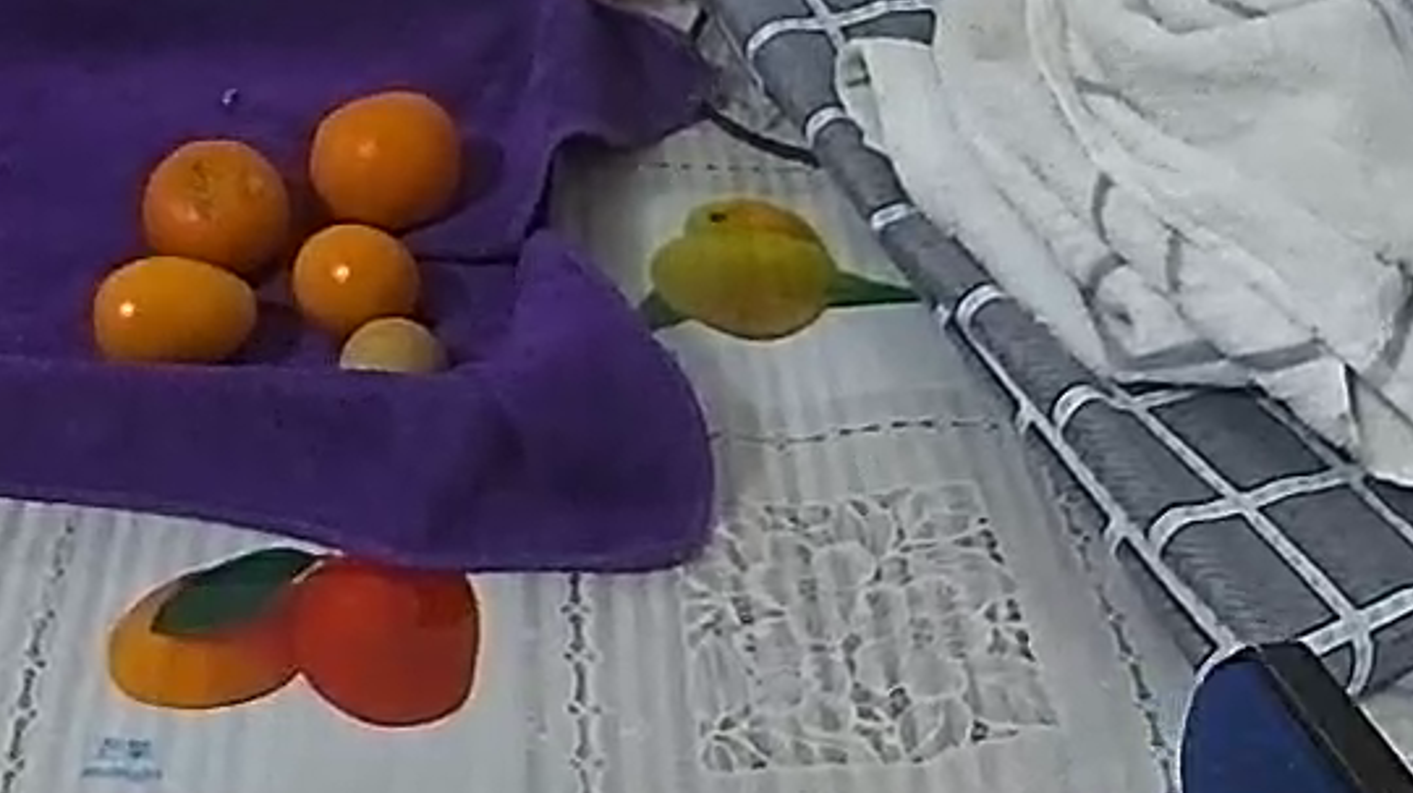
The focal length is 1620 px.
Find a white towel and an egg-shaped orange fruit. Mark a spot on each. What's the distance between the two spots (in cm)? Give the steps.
White towel: at (1220, 168), depth ≈ 37.0 cm
Egg-shaped orange fruit: at (158, 310), depth ≈ 40.3 cm
Difference across the image ≈ 26.7 cm
Depth difference = 40.3 − 37.0 = 3.3 cm
Distance = √(difference across the image² + depth difference²) = √(26.7² + 3.3²) = 26.9 cm
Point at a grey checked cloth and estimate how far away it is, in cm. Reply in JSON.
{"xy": [1262, 535], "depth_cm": 32.4}
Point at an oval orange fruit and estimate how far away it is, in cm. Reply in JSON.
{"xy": [391, 158], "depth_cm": 44.7}
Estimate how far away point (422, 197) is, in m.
0.449
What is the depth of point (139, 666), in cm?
34.3
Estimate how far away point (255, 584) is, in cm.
36.3
